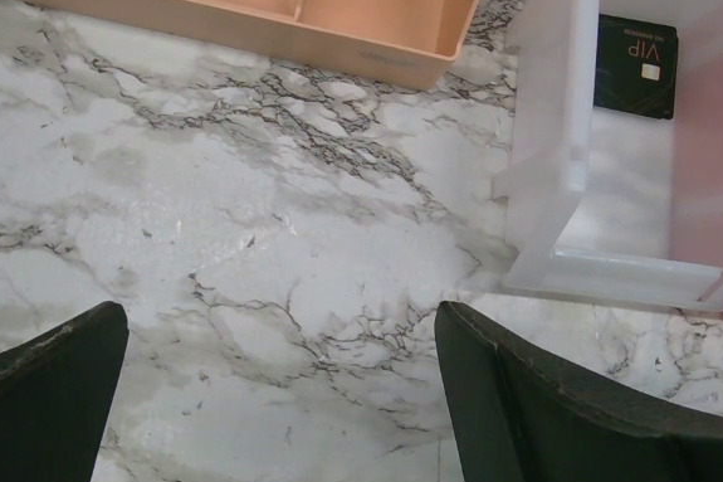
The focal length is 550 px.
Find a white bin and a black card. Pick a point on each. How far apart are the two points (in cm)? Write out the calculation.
White bin: pixel (665, 207), depth ≈ 31.4 cm
Black card: pixel (635, 43), depth ≈ 32.0 cm
Gap across the image ≈ 9.8 cm
Depth gap = 32.0 − 31.4 = 0.6 cm
Total distance = √(gap across the image² + depth gap²) = √(9.8² + 0.6²) = 9.8 cm
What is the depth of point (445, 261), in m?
0.303
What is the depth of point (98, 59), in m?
0.296
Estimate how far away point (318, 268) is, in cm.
29.6
